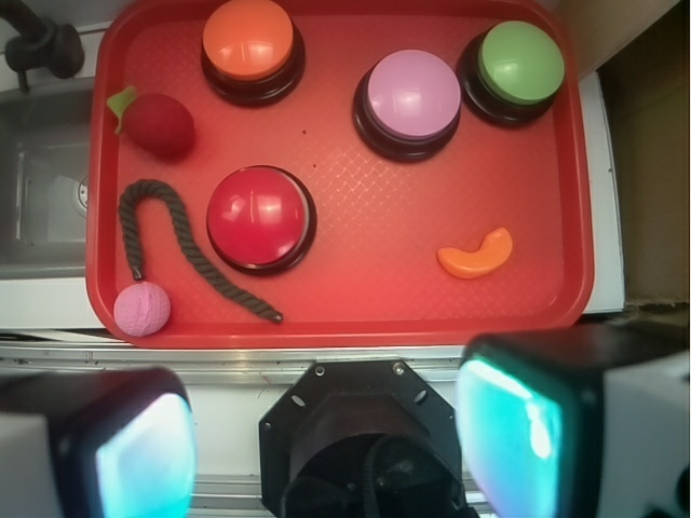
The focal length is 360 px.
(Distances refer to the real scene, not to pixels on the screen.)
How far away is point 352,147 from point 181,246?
162 millimetres

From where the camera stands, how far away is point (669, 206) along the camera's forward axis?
263 mm

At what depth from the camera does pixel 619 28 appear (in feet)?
0.75

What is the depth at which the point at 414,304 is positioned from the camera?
0.29 metres

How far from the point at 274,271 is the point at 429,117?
16.7 cm

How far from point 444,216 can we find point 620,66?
0.719 feet

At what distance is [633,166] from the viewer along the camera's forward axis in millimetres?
293

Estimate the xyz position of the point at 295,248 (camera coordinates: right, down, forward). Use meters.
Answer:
(-0.025, -0.012, 0.270)

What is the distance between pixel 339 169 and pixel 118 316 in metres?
0.21

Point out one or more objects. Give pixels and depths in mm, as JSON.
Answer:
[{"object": "orange button", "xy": [251, 42], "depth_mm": 266}, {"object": "red tray", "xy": [356, 297], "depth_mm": 290}]

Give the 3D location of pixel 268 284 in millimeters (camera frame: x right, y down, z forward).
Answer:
(-48, 16, 289)

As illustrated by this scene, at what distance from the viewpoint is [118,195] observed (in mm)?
290

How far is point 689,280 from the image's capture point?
248 millimetres

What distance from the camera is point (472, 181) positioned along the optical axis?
0.971 ft

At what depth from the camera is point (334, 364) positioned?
0.27m
